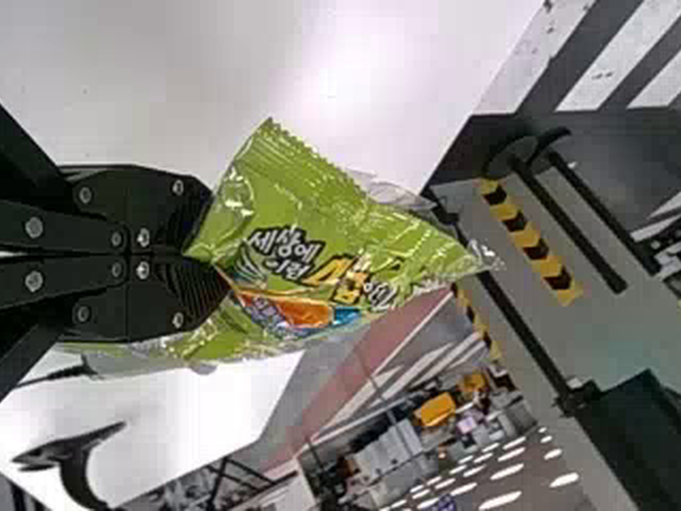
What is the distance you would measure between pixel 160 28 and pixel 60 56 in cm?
5.8

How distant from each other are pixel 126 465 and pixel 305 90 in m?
1.234

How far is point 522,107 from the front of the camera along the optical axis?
80.08 inches

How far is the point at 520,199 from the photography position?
244.7cm

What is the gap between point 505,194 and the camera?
2.425 metres

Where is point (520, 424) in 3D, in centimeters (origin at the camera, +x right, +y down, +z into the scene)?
(426.6, 402.0, 1059.8)

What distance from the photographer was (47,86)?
0.289m

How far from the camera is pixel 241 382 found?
3.536 ft

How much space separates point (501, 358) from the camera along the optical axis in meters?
2.577

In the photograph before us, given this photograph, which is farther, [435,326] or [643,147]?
[435,326]

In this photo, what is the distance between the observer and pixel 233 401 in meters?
1.183

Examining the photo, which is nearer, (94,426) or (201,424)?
(94,426)

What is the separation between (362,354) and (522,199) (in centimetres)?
258.3

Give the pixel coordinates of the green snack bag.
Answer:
[301, 224]

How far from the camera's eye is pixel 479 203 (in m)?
2.548

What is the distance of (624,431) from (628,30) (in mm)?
1675

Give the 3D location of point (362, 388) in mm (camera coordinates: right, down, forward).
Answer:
(294, 1688, 5852)

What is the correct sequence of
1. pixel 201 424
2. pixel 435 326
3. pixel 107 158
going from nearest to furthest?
1. pixel 107 158
2. pixel 201 424
3. pixel 435 326
